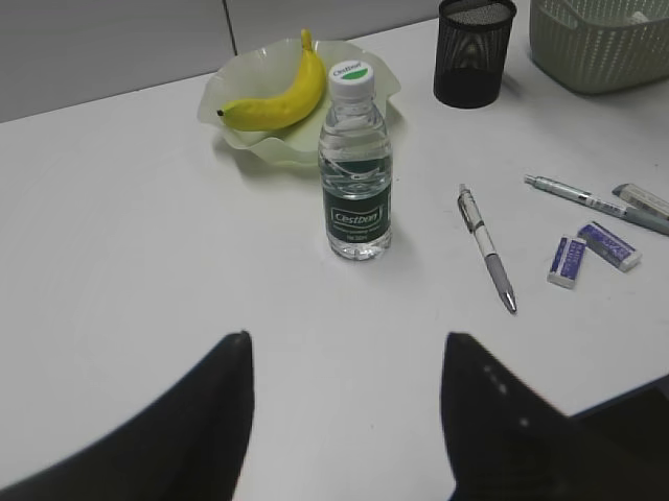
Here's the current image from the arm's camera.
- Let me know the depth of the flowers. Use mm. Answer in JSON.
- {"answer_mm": null}
- What is the distance between the camera and the point at [177, 225]? Use mm. Answer in JSON.
- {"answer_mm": 504}
- Is a banana visible? Answer in JSON.
- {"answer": true}
